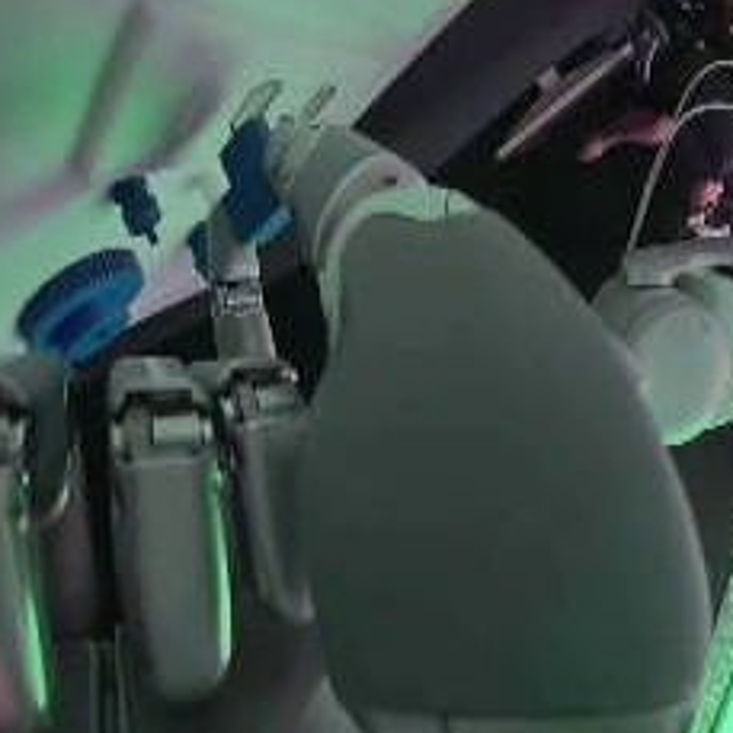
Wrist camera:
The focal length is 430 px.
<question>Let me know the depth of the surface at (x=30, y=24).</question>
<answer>It's about 0.056 metres away.</answer>
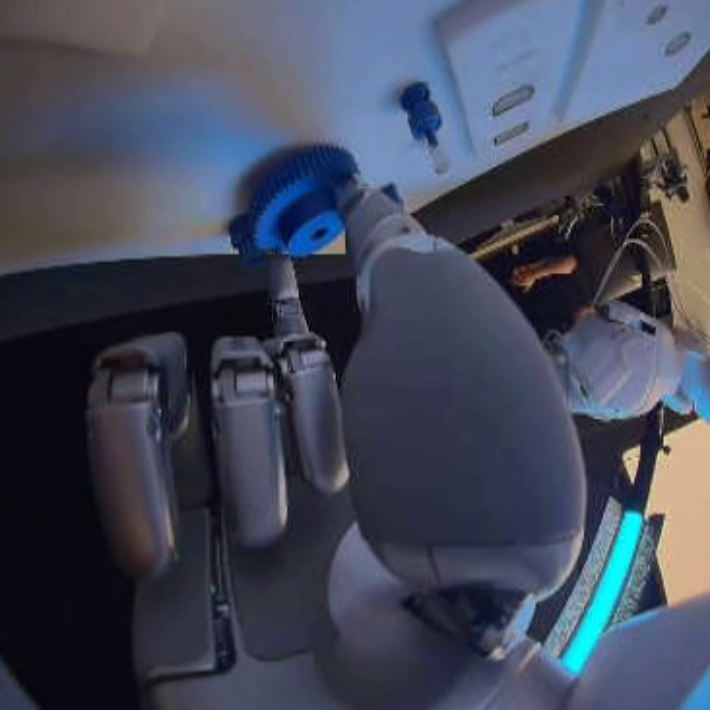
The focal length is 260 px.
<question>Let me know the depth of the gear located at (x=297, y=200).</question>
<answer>It's about 0.117 metres away.</answer>
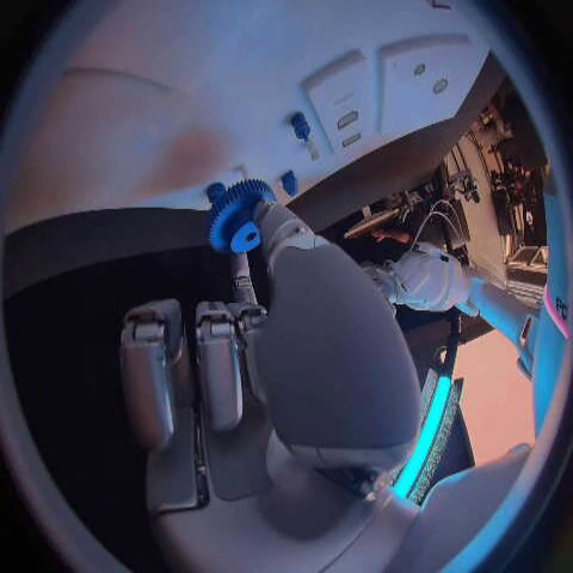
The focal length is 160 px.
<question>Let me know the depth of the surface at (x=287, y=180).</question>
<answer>It's about 0.198 metres away.</answer>
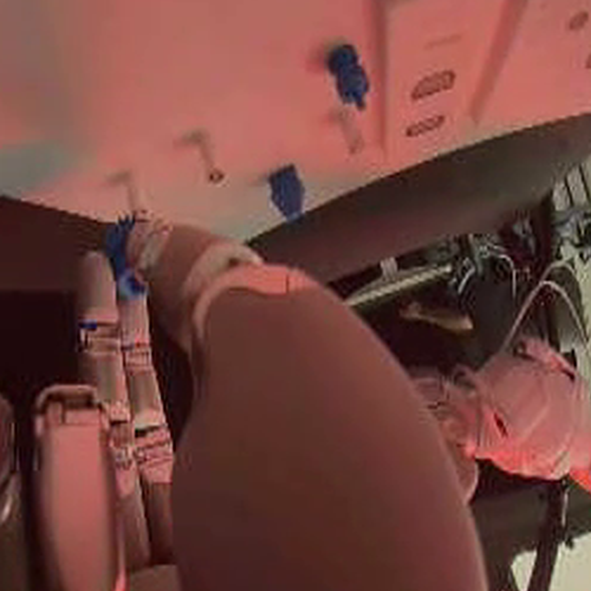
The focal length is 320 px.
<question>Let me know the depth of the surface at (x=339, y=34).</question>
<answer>It's about 0.120 metres away.</answer>
